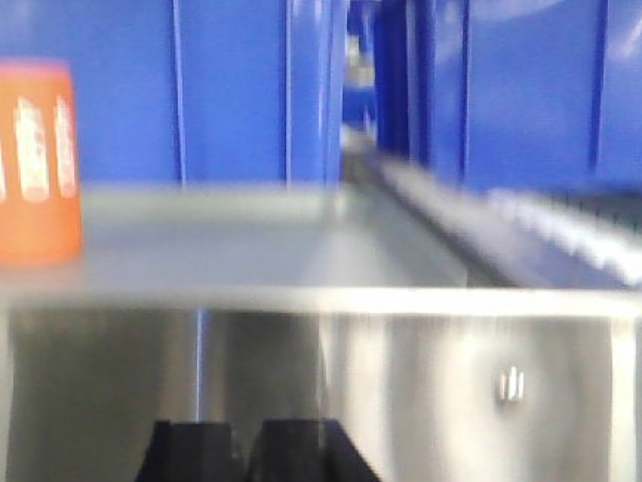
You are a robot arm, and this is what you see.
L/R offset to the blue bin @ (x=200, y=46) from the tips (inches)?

0.7 in to the left

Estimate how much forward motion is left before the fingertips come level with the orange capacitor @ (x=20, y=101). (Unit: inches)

About 8.3 in

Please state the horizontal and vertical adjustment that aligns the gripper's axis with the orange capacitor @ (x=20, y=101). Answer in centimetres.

8.8 cm to the left, then 2.7 cm up

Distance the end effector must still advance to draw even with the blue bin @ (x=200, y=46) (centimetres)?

About 36.1 cm

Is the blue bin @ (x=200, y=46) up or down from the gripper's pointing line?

Up

